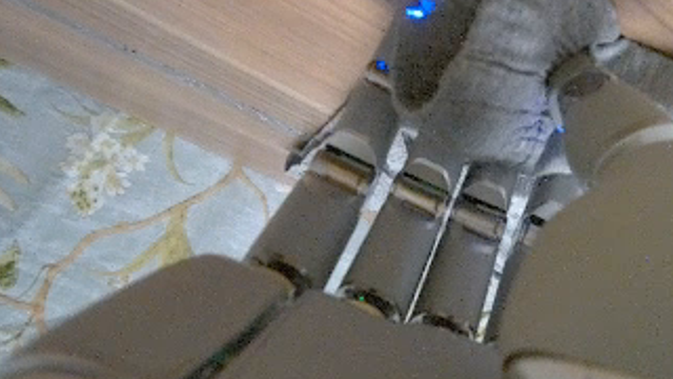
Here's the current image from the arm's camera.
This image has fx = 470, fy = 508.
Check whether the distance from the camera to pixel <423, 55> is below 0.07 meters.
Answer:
No
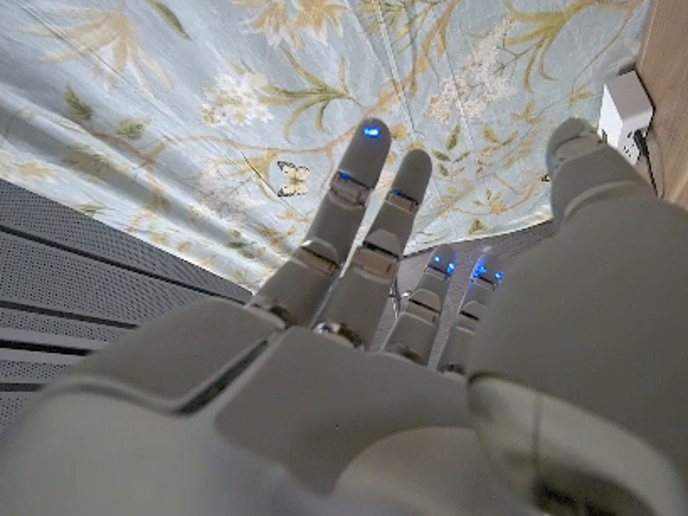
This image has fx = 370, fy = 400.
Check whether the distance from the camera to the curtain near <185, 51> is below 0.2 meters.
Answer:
No
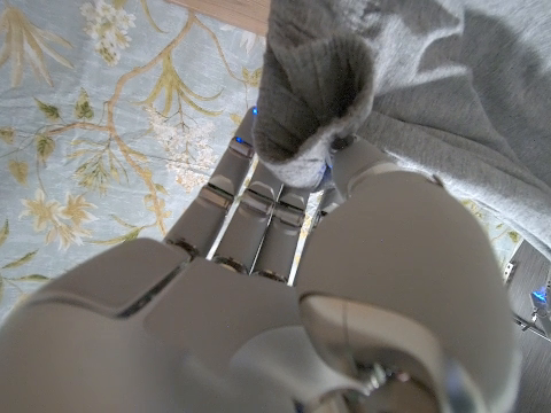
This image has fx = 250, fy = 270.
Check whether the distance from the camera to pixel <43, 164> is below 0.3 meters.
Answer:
No
